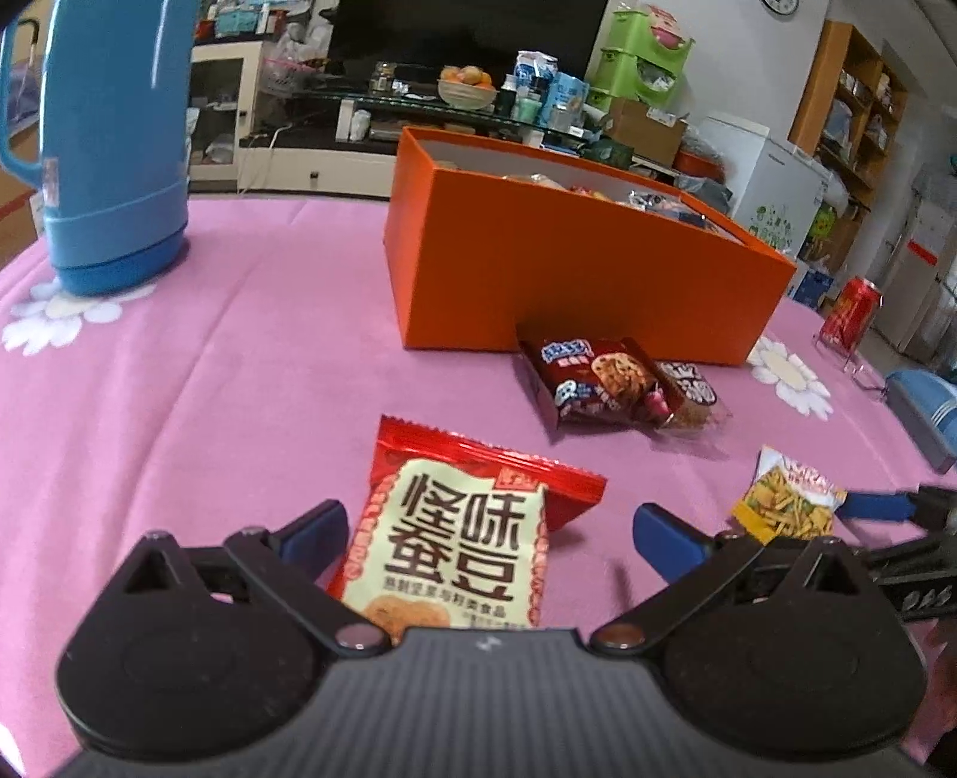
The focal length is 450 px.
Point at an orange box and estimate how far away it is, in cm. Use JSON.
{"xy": [490, 255], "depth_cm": 21.7}
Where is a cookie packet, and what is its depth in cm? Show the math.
Pixel: (450, 541)
Edges: (361, 516), (544, 573)
Size in the image = sqrt((544 - 361)**2 + (573 - 516)**2) = 192 px
Physical size ~ 5.8 cm
Depth = focal length * physical size / size in the image = 450 * 5.8 / 192 = 13.6 cm
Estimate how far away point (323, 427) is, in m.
0.188
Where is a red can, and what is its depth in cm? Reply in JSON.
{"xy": [859, 301], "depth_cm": 44.8}
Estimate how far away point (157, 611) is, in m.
0.052
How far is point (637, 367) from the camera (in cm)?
23.3
